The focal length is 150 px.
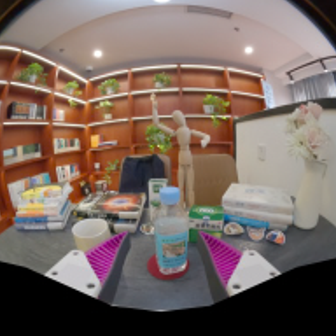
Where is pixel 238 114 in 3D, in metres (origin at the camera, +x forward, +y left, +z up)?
(2.365, -1.249, 0.941)

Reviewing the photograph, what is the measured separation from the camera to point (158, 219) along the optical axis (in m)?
0.228

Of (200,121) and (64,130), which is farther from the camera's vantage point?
(200,121)

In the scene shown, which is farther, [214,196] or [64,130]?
[64,130]

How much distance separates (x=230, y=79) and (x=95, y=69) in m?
2.404

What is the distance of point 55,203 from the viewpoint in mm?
396

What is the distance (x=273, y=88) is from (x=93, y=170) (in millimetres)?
3667

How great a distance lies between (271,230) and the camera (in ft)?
1.094

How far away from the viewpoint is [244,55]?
170.6 cm

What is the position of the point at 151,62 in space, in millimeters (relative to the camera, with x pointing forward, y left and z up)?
(2092, 257, 1774)

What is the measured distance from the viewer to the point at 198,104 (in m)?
2.370

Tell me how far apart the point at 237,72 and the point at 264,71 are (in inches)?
25.02

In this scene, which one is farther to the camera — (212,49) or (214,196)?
(212,49)

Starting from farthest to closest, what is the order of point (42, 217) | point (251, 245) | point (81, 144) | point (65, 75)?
1. point (81, 144)
2. point (65, 75)
3. point (42, 217)
4. point (251, 245)

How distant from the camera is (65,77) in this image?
1671 mm

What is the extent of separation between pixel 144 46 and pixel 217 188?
214.9 centimetres

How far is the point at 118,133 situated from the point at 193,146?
1.277 meters

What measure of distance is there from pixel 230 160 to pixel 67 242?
1.085 m

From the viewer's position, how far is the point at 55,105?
1.590 metres

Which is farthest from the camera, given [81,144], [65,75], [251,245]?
[81,144]

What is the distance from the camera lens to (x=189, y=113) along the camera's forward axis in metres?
2.399

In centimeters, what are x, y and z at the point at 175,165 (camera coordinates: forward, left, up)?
(251.3, -13.0, 4.4)

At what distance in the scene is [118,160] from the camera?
8.221 ft
